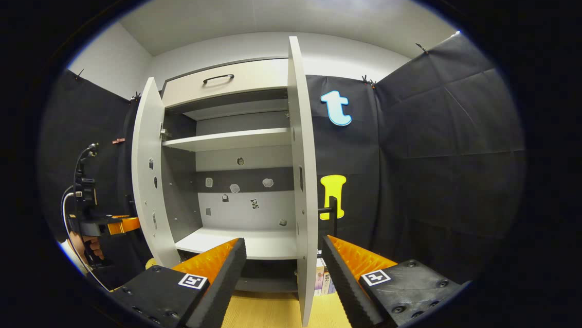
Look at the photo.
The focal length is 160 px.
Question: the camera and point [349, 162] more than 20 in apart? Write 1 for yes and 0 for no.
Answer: 1

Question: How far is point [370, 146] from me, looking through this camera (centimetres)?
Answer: 83.8 cm

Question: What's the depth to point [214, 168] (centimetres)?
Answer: 63.6 cm

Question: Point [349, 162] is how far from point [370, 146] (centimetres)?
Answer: 18.4 cm

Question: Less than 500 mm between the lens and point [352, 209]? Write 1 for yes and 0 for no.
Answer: 0

